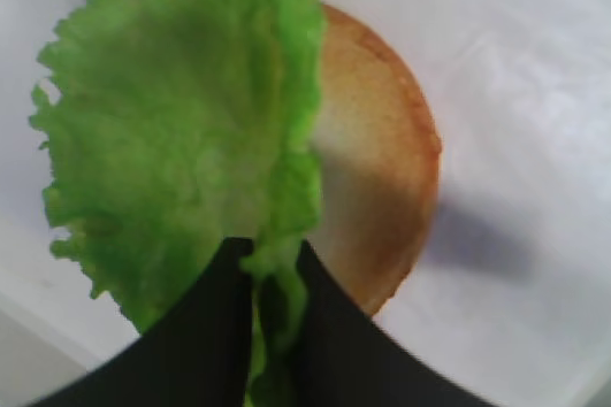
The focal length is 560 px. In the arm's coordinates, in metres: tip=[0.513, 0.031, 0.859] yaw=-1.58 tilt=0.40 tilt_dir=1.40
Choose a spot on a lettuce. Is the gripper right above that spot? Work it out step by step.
Lettuce: at (184, 66)
Spot straight below the gripper: (320, 208)
Error right in the picture ≈ -0.027 m
Error up in the picture ≈ 0.041 m
Picture right, in the arm's axes = (cos(yaw), sin(yaw)) = (cos(-1.58), sin(-1.58)) = (-0.009, -1.000)
Picture up, in the arm's axes = (-sin(yaw), cos(yaw)) = (1.000, -0.009)
Move = error right · picture right + error up · picture up = -0.027 · (-0.009, -1.000) + 0.041 · (1.000, -0.009) = (0.041, 0.027) m
Goal = tip + move = (0.513, 0.031) + (0.041, 0.027) = (0.554, 0.058) m
Distance to move = √(0.041² + 0.027²) = 0.049 m
Lined up (within 0.02 m)? 0.049 ≥ 0.02, so no
